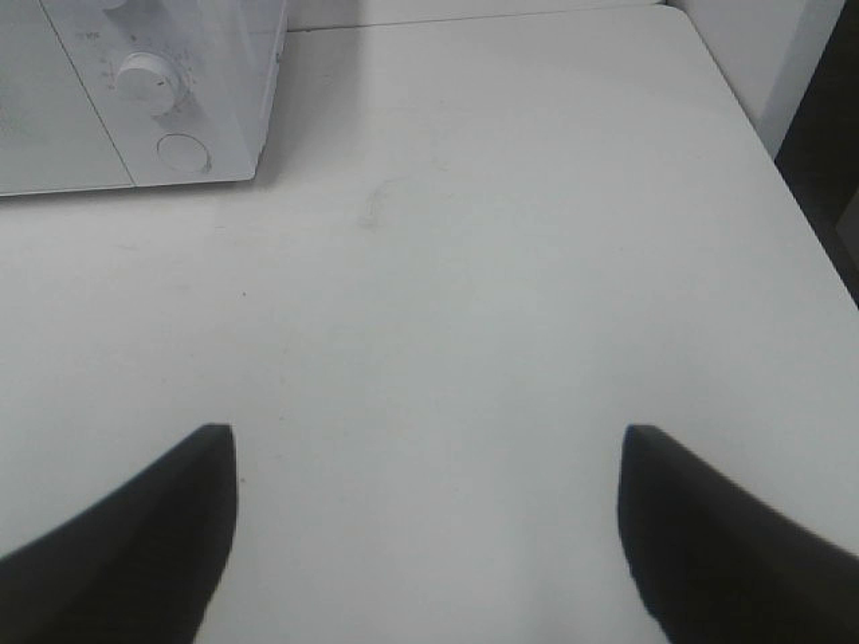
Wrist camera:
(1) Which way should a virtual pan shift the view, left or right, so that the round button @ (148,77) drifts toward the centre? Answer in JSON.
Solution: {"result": "left"}
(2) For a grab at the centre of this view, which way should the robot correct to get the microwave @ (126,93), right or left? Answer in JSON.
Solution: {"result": "left"}
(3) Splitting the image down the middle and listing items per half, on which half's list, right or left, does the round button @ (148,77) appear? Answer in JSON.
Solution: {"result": "left"}
